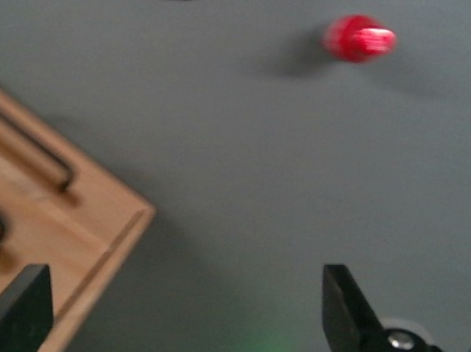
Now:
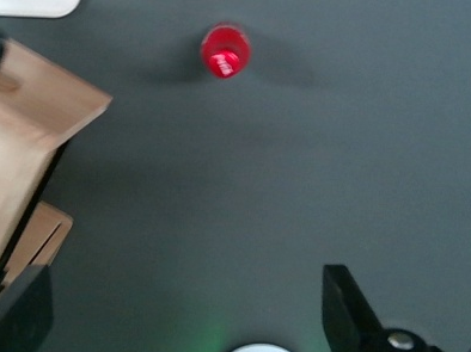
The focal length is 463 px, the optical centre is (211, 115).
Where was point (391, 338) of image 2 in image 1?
on the gripper
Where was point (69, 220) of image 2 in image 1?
[151, 208]
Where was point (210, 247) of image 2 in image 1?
[295, 255]
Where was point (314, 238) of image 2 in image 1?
[407, 257]
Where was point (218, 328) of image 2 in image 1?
[290, 346]
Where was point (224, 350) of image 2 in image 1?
out of view
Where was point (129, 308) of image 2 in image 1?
[199, 312]
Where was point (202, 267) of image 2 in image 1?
[283, 276]
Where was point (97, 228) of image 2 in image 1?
[180, 220]
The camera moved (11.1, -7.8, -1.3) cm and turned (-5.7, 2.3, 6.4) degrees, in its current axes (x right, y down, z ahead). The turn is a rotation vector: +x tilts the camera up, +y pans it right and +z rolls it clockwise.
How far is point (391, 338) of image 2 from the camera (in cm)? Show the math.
In image 1: it moves with the camera, so can't triangulate
Estimated depth ≈ 9.6 cm
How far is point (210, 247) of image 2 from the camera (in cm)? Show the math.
In image 1: (295, 255)
Lens distortion: small
Without the rotation = (295, 255) rotated by (5.7, -2.3, -6.4) degrees = (286, 197)
Disparity in x = 286 - 210 = 76 px
Pixels from centre = 286 - 211 = 75 px
Depth = (focal length * move right - pixels from centre * move ahead) / disparity = (463 * 11.1 - 75 * (-1.3)) / 76 = (5139.3 - (-97.5)) / 76 = 5236.8 / 76 = 68.9 cm
